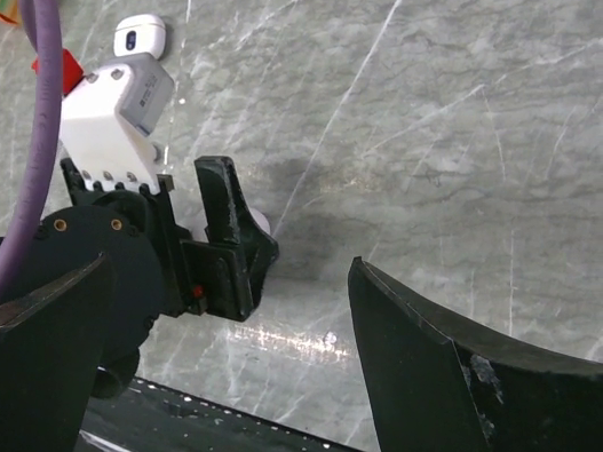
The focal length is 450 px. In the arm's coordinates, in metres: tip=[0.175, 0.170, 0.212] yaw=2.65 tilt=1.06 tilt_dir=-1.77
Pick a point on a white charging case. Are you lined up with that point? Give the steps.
White charging case: at (139, 33)
Where the gripper would land if lowered straight down: (369, 268)
Error right in the image ~ -0.196 m
Error up in the image ~ 0.216 m
Image right, in the arm's axes = (cos(yaw), sin(yaw)) = (cos(2.65), sin(2.65)) = (-0.882, 0.472)
Image up, in the arm's axes = (-sin(yaw), cos(yaw)) = (-0.472, -0.882)
Move = error right * image right + error up * image up = -0.196 * (-0.882, 0.472) + 0.216 * (-0.472, -0.882) = (0.071, -0.283) m
New position = tip + move = (0.175, 0.170) + (0.071, -0.283) = (0.246, -0.113) m
Distance to move = sqrt(0.071**2 + (-0.283)**2) = 0.292 m
Lined up (within 0.02 m)? 0.292 >= 0.02, so no
